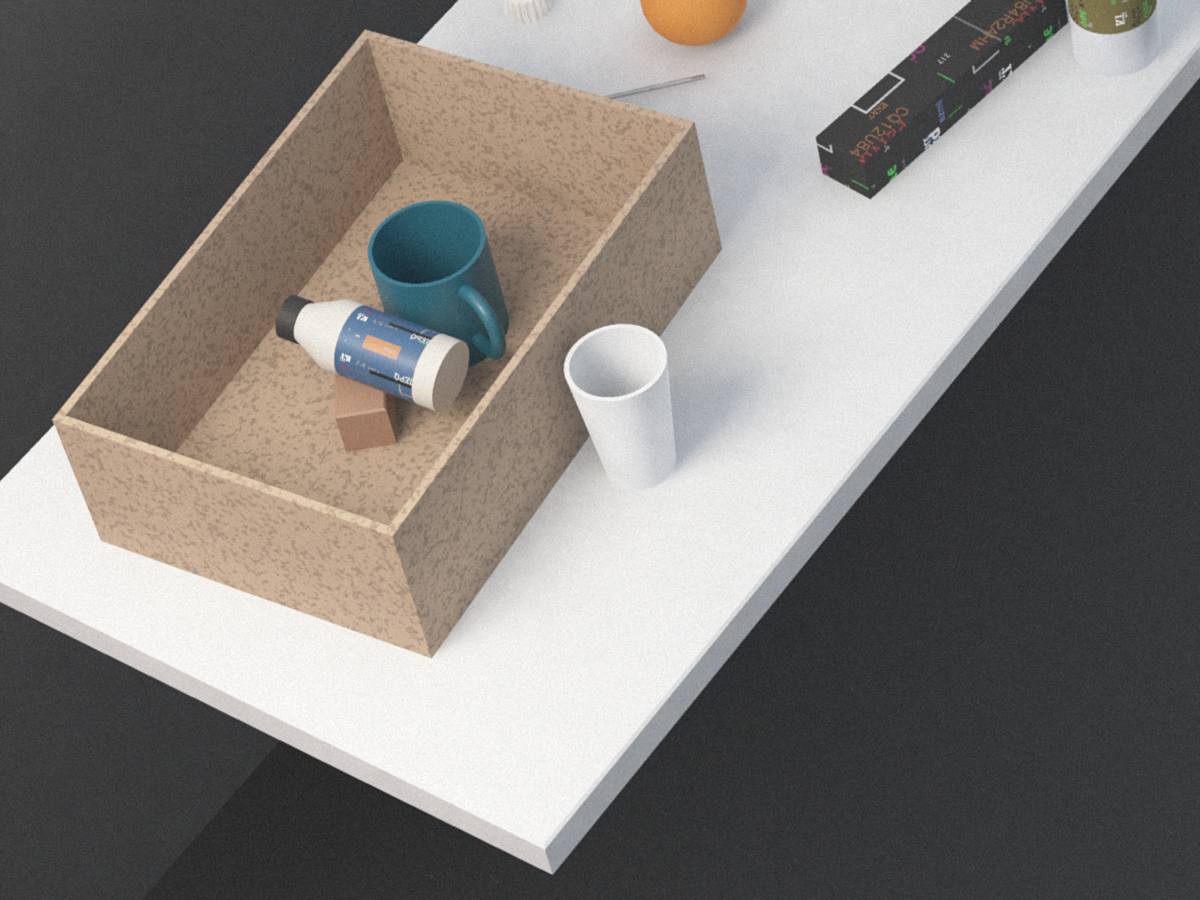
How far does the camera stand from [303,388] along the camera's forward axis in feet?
9.42

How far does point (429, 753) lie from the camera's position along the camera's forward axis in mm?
2648

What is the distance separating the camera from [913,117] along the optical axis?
289.3 cm

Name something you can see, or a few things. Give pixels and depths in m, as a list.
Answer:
- cup (625, 402): 2.686 m
- bottle (377, 349): 2.774 m

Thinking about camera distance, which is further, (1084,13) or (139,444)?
(1084,13)

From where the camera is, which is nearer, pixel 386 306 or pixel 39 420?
pixel 386 306

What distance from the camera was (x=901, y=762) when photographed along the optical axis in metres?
3.48

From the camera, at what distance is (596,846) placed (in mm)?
3477

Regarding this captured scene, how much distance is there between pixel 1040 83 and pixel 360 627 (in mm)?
625

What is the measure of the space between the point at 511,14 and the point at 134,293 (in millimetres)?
377

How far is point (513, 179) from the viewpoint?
2.95m

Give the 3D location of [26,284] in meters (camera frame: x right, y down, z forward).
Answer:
(-0.416, -0.120, 3.116)

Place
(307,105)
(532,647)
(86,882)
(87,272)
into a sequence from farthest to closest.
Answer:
(86,882) → (87,272) → (307,105) → (532,647)

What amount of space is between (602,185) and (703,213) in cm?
8.4

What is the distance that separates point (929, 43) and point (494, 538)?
0.49m

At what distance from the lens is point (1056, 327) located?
12.357 ft

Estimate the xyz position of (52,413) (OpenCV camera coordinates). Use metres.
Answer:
(-0.407, -0.027, 3.195)

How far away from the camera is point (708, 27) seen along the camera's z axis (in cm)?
299.1
